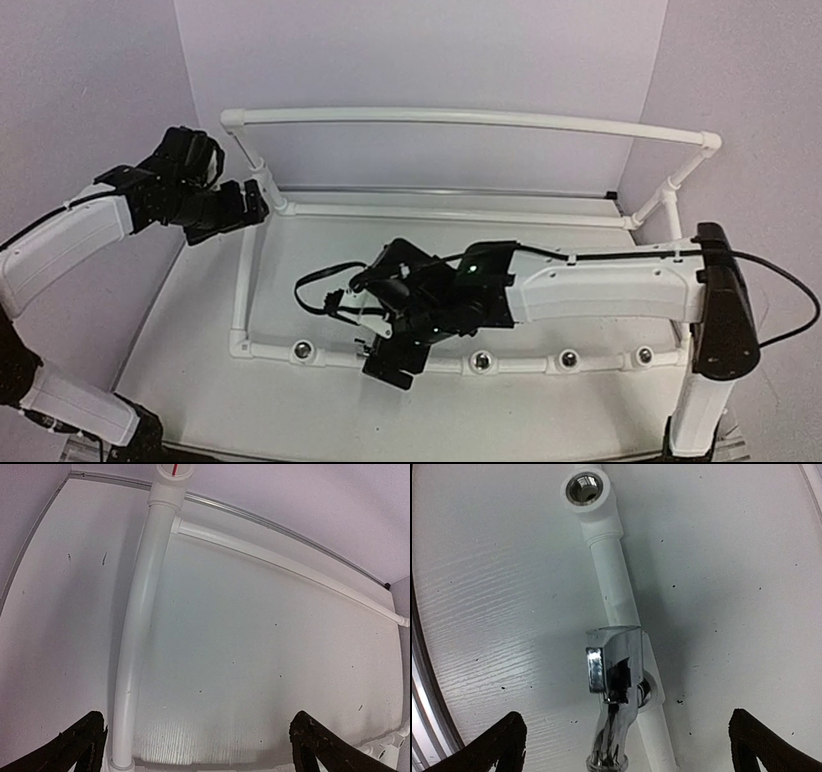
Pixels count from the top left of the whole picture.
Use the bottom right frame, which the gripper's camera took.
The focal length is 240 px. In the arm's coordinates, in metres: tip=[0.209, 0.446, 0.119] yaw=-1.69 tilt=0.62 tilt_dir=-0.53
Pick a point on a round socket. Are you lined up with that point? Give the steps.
Round socket: at (583, 488)
Spot straight below the gripper: (623, 712)
Error right in the picture ≈ -0.019 m
Error up in the picture ≈ 0.143 m
Picture right, in the arm's axes = (cos(yaw), sin(yaw)) = (cos(-1.69), sin(-1.69)) = (-0.119, -0.993)
Picture up, in the arm's axes = (-sin(yaw), cos(yaw)) = (0.993, -0.119)
Move = error right * picture right + error up * picture up = -0.019 * (-0.119, -0.993) + 0.143 * (0.993, -0.119) = (0.144, 0.002) m
Goal = tip + move = (0.209, 0.446) + (0.144, 0.002) = (0.353, 0.448) m
Length of the move = sqrt(0.144^2 + 0.002^2) = 0.144 m
Lined up (within 0.02 m)? 0.144 >= 0.02, so no
